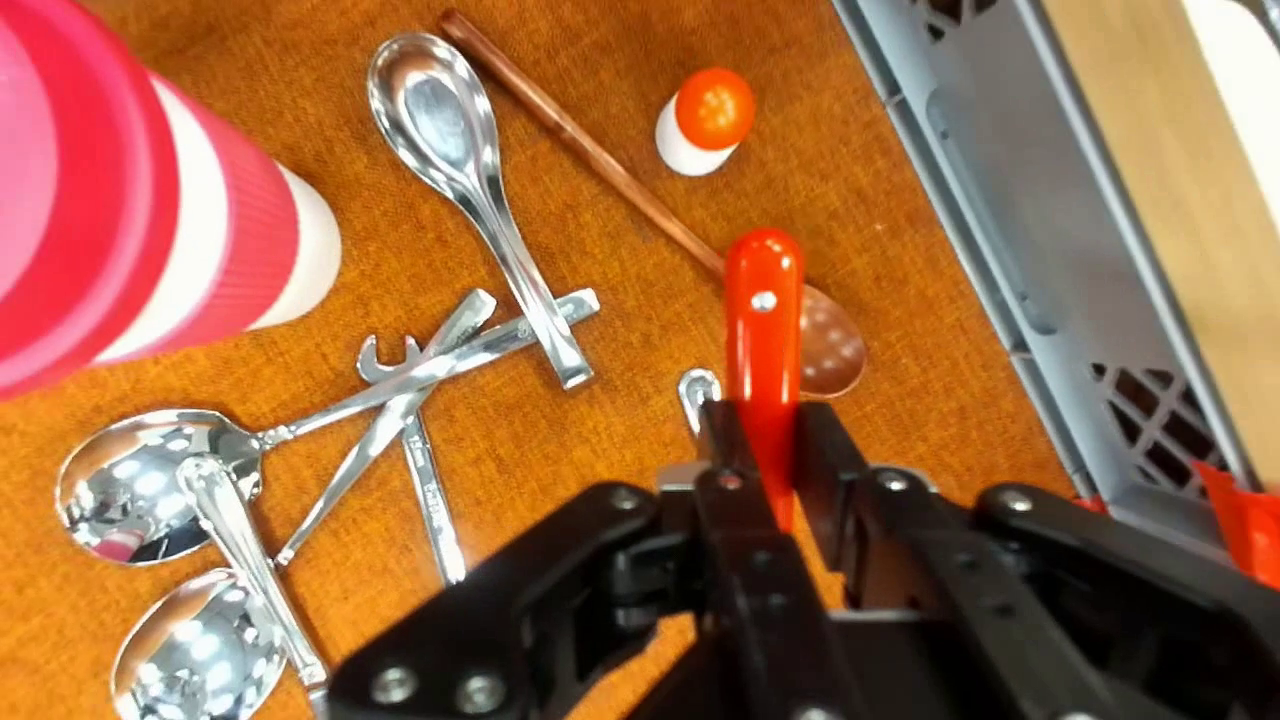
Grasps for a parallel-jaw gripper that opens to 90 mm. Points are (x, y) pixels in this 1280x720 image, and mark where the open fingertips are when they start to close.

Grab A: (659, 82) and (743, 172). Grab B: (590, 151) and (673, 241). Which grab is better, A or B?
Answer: A

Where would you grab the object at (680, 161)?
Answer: [[647, 88], [754, 166]]

